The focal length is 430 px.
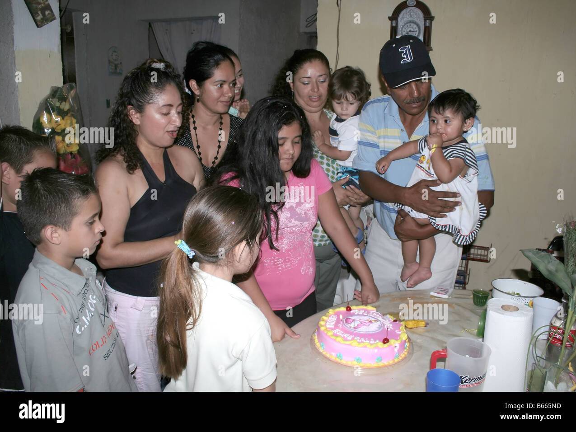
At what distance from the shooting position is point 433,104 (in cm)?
234

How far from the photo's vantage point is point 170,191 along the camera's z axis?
1.92 meters

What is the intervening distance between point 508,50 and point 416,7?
822 millimetres

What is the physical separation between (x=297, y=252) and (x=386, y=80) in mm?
1103

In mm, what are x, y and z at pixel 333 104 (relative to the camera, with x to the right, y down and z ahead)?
(300, -742, 2862)

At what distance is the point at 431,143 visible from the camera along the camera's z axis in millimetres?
2266

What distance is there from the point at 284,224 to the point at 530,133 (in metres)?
2.69

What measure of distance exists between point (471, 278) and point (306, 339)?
2782mm

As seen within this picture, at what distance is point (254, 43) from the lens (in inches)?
232

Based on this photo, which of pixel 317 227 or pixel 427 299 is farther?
pixel 317 227

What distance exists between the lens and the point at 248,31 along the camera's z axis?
574 cm

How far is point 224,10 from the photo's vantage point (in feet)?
18.8

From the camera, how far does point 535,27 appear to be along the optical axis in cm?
341

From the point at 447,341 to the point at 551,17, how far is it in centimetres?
318

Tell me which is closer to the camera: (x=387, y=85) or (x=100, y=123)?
(x=387, y=85)

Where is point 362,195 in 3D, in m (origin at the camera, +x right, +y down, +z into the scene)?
(0.47, -0.13, 2.71)

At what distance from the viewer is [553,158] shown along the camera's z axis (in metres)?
3.57

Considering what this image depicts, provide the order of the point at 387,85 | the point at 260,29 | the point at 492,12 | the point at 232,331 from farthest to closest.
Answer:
the point at 260,29, the point at 492,12, the point at 387,85, the point at 232,331

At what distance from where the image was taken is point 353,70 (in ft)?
9.46

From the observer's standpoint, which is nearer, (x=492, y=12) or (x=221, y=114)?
(x=221, y=114)

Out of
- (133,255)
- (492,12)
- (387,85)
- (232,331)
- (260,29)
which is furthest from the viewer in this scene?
(260,29)

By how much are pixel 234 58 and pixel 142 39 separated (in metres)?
4.68

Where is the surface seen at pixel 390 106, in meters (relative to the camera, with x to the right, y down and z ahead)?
(0.59, -0.63, 2.49)
